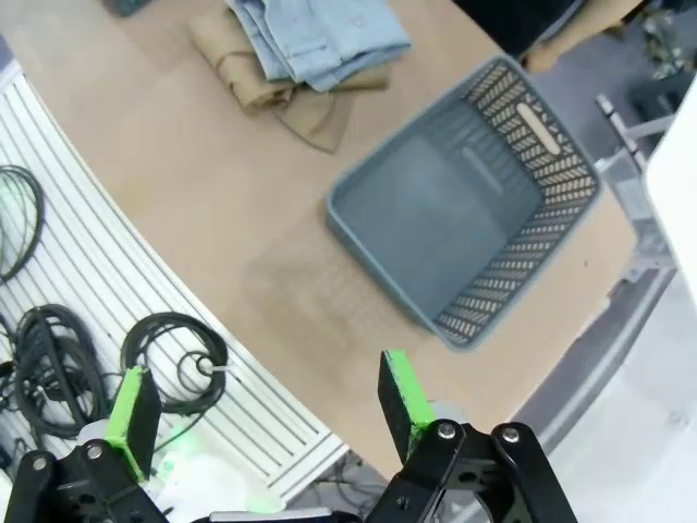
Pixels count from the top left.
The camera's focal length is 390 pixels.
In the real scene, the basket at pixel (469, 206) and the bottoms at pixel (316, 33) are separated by 31.4 cm, point to point.
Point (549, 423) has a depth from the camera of 154.8 cm.
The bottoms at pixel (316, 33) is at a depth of 42.0 cm.
